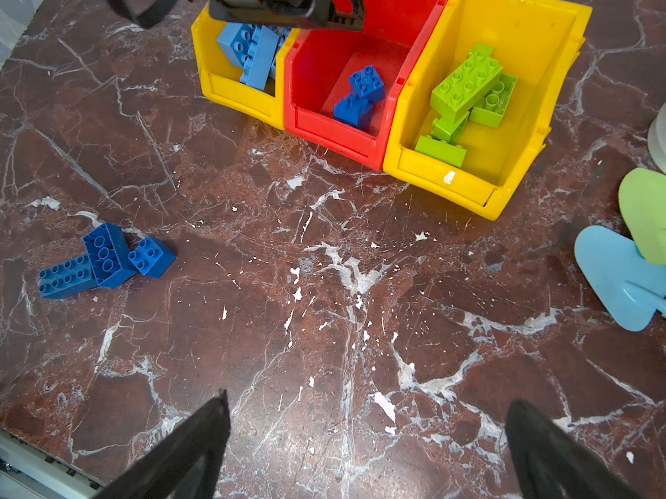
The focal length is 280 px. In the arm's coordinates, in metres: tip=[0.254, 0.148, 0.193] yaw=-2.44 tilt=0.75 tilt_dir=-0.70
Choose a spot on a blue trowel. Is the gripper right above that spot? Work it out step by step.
Blue trowel: at (623, 277)
Spot straight below the gripper: (390, 362)
Offset right in the image ~ 0.213 m
Offset up in the image ~ 0.070 m
Image right, in the arm's axes = (cos(yaw), sin(yaw)) = (cos(-2.44), sin(-2.44)) = (-0.764, -0.645)
Image up, in the arm's axes = (-sin(yaw), cos(yaw)) = (0.645, -0.764)
Move = offset right * image right + offset up * image up = 0.213 * (-0.764, -0.645) + 0.070 * (0.645, -0.764) = (-0.118, -0.191) m
Goal = tip + move = (0.254, 0.148) + (-0.118, -0.191) = (0.136, -0.043) m
Length of the move = sqrt((-0.118)**2 + (-0.191)**2) = 0.225 m
Lined up (within 0.02 m)? 0.225 >= 0.02, so no
